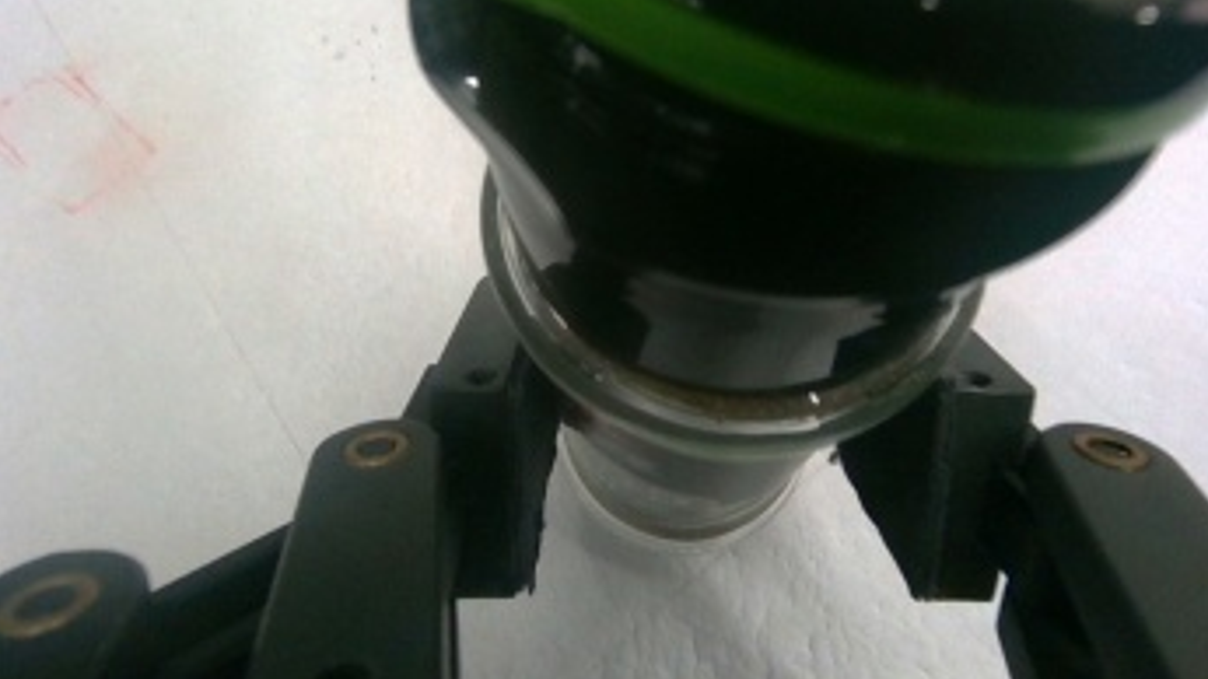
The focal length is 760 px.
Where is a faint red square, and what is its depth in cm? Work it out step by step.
Pixel: (64, 141)
Endpoints: (21, 180), (105, 101)
Size in pixels = √((105 − 21)² + (180 − 101)²) = 115 px
True size ≈ 2.6 cm
Depth = focal length × true size / size in pixels = 760 × 2.6 / 115 = 17.2 cm
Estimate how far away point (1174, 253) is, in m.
0.16
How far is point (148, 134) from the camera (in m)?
0.18
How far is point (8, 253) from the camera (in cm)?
16.9
